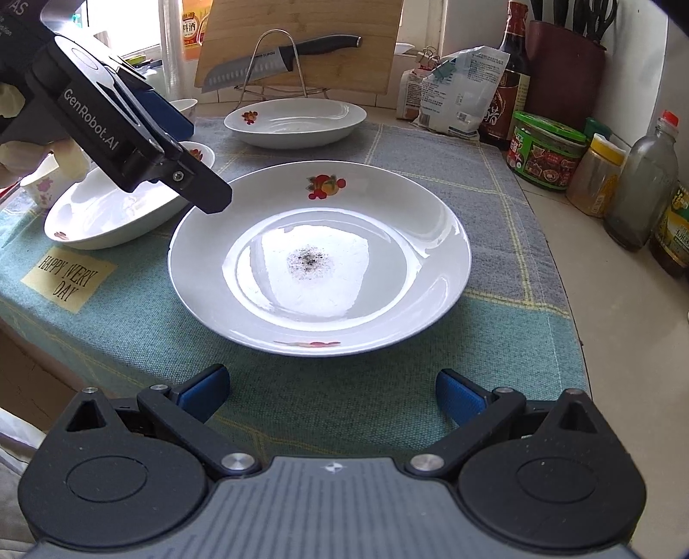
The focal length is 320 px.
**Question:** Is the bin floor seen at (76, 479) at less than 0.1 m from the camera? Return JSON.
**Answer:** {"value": null}

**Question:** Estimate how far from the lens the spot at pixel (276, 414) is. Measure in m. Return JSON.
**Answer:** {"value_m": 0.142}

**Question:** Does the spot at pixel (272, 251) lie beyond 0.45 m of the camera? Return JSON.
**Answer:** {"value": false}

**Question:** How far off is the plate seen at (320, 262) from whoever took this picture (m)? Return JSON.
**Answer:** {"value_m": 0.205}

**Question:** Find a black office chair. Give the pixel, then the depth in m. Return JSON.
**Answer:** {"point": null, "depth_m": null}

